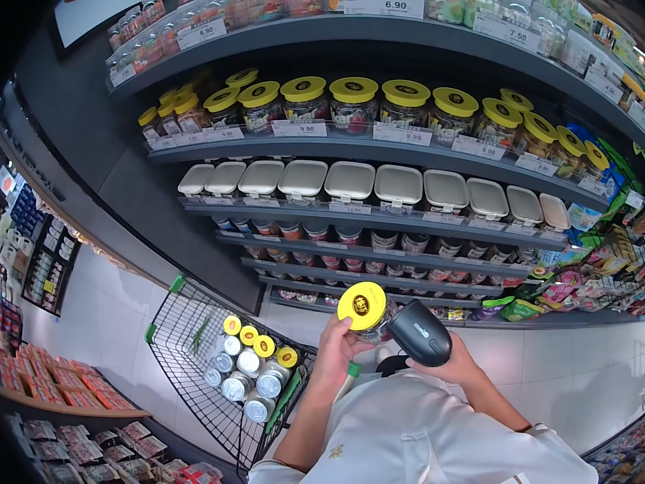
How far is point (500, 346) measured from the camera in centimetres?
122.9

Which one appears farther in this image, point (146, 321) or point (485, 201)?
point (146, 321)

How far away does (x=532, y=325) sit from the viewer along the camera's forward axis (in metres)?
1.14

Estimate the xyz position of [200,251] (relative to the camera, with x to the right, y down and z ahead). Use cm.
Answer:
(-49.8, 3.2, 92.4)

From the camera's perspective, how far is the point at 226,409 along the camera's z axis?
80.7 centimetres

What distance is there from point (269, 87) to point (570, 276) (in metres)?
1.45

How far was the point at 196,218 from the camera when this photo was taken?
0.80 m

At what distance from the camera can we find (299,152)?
66.3 cm

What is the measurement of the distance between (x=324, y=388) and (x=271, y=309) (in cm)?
141.6

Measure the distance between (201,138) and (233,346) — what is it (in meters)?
0.80

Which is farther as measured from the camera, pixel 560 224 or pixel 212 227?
pixel 212 227

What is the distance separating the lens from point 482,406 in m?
0.27

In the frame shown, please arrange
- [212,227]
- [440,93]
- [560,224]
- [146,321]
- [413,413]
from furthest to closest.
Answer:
[146,321], [212,227], [560,224], [440,93], [413,413]

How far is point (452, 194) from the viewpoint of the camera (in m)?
0.52

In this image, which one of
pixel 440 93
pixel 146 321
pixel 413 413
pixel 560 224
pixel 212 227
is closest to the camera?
pixel 413 413

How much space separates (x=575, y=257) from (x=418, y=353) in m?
0.95

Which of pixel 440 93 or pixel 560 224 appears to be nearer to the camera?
pixel 440 93

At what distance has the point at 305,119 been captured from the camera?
1.318 feet

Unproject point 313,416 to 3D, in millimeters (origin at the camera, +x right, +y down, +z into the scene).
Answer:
(-22, 282, 331)

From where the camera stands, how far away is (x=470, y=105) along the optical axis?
0.32 metres

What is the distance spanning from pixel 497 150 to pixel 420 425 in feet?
1.49

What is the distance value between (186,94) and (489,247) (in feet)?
3.14

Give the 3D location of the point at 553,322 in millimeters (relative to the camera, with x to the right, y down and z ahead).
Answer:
(1659, 574, 1123)
